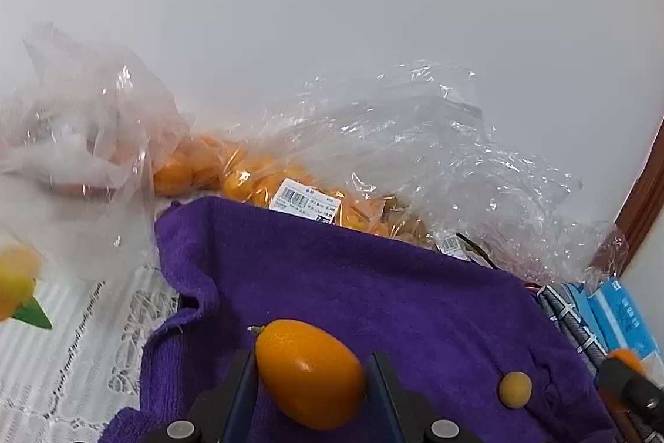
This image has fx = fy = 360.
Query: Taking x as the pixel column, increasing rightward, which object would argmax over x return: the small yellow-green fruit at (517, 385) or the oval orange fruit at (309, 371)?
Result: the small yellow-green fruit
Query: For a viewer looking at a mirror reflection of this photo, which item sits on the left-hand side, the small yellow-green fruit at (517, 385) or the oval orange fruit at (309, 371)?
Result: the small yellow-green fruit
